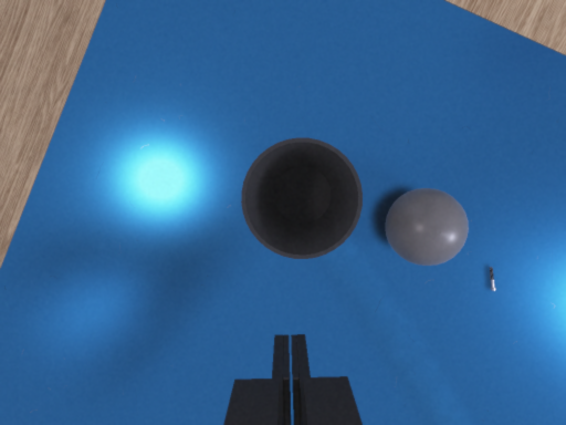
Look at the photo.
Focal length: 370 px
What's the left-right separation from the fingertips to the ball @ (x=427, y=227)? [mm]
right by 108 millimetres

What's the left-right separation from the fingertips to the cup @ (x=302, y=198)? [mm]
right by 14 millimetres

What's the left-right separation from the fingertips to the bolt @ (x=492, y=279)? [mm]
right by 193 millimetres

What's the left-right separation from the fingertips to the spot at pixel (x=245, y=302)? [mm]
left by 41 millimetres

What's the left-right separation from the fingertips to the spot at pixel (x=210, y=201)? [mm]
left by 76 millimetres

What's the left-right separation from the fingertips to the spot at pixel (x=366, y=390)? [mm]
right by 79 millimetres

